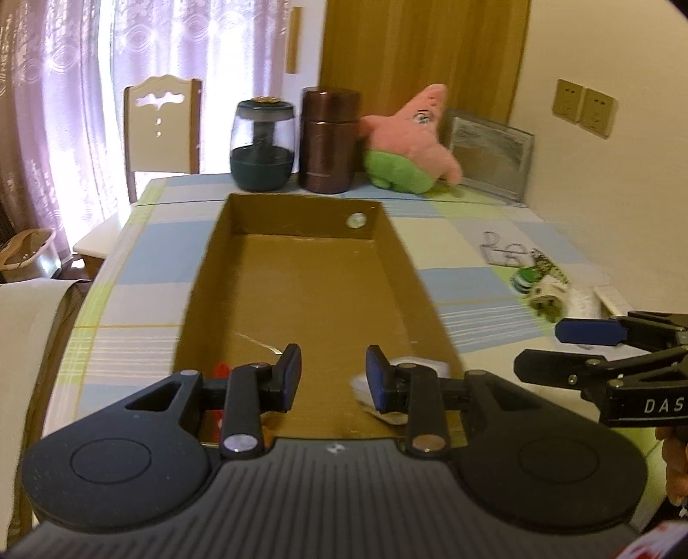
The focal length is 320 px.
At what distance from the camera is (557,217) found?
1.960 ft

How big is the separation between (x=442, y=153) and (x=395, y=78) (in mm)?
190

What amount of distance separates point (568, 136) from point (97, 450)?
808mm

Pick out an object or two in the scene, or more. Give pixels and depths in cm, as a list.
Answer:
- pink plush (409, 142): 55.3 cm
- checked desk (495, 241): 52.0 cm
- brown canister (329, 140): 53.9 cm
- long cardboard box (310, 275): 39.1 cm
- dark jar (263, 144): 53.5 cm

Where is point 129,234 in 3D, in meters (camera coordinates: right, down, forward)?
(-0.318, -0.059, 0.419)

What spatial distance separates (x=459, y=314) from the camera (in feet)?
1.201

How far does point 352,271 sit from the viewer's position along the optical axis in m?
0.409

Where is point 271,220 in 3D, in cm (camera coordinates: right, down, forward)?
(-9.1, -7.3, 44.1)

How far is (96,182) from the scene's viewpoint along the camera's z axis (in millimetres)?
1197

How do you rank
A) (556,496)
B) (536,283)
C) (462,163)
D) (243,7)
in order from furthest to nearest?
(243,7), (462,163), (536,283), (556,496)

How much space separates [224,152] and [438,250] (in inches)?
47.49

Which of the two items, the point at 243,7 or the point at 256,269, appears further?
the point at 243,7

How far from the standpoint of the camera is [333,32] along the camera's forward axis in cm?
49.2

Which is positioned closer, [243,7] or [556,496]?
[556,496]

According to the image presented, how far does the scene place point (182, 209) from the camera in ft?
1.599

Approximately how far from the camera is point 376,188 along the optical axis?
63.1 centimetres

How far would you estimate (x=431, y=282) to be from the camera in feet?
1.344

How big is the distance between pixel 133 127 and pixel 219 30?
555 millimetres
